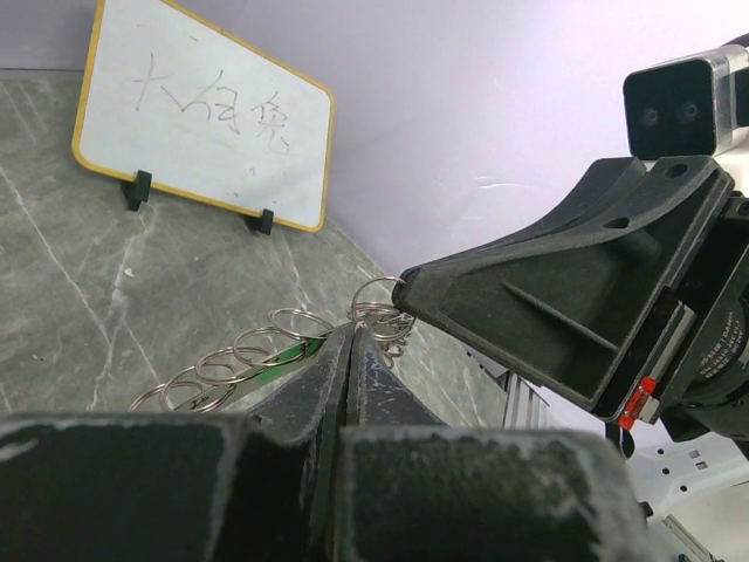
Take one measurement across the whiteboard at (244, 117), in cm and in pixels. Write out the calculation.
True size ≈ 29.5 cm
Edge pixels: (86, 72), (330, 142)
Size in pixels = √((330 - 86)² + (142 - 72)²) = 254 px
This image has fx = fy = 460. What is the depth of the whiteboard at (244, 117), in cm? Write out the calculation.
Distance = focal length × true size / size in pixels = 460 × 29.5 / 254 = 53.4 cm
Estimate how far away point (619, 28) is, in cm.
55.1
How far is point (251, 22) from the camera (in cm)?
70.1
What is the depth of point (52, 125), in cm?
47.3
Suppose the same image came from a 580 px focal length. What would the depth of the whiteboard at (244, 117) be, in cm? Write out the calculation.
Distance = focal length × true size / size in pixels = 580 × 29.5 / 254 = 67.4 cm
